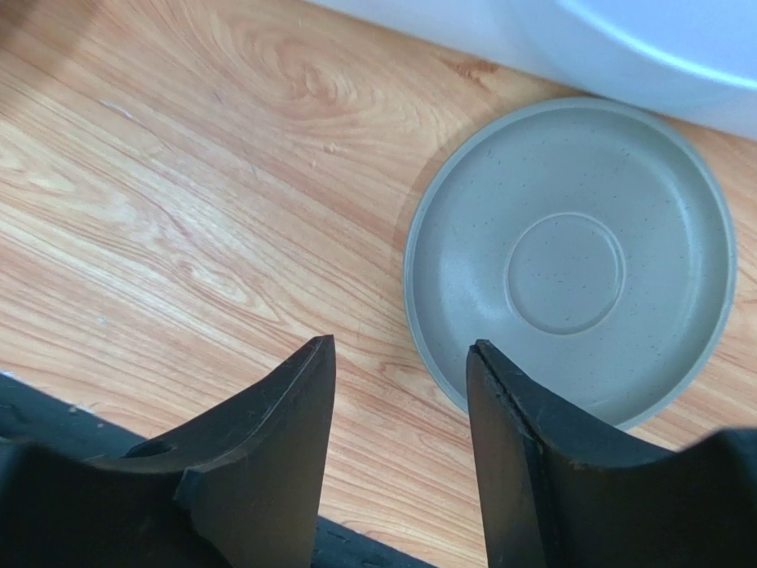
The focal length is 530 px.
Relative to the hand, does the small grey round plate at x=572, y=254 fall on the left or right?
Right
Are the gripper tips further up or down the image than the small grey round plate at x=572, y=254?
Down
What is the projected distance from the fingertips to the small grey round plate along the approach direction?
7.9 cm
